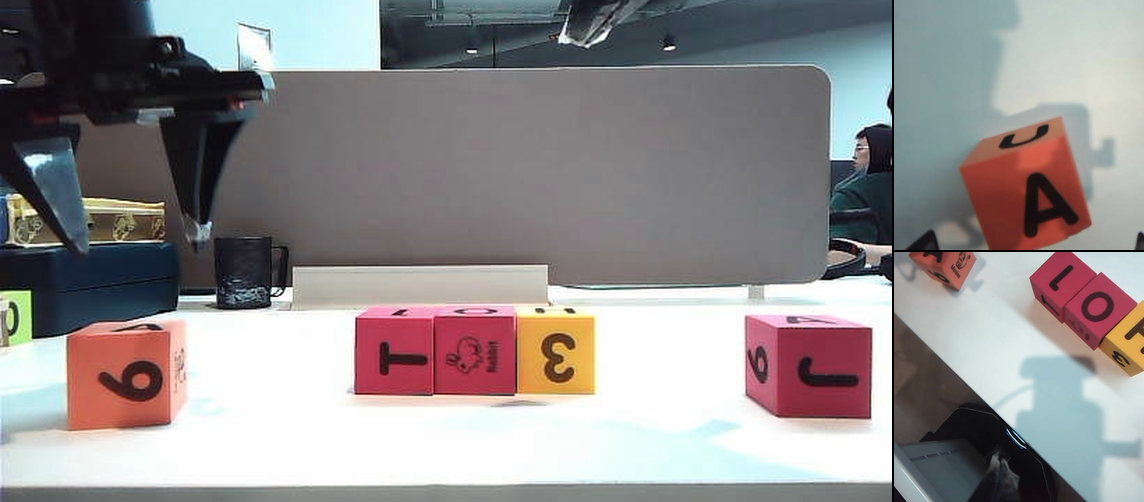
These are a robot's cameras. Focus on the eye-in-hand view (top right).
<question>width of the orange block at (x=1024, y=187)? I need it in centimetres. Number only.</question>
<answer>5.3</answer>
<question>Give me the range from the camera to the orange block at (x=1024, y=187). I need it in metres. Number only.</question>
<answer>0.144</answer>
